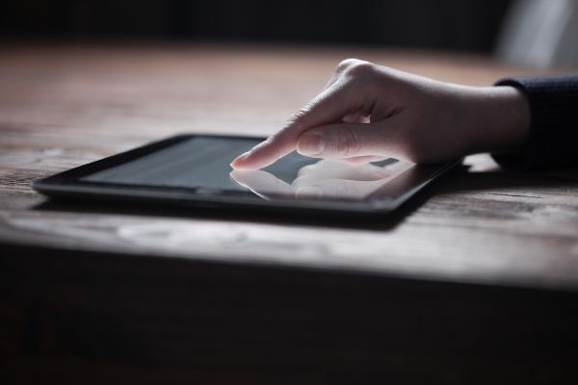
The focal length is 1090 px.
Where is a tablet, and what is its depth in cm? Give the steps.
Pixel: (241, 190)
Endpoints: (36, 181), (458, 164)
Apparent span = √((458 − 36)² + (181 − 164)²) = 422 px
True span ≈ 23.5 cm
Depth = focal length × true span ÷ apparent span = 1090 × 23.5 ÷ 422 = 60.7 cm
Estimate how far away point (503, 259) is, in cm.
50.8
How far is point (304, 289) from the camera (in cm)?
50.3
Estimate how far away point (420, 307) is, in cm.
49.7
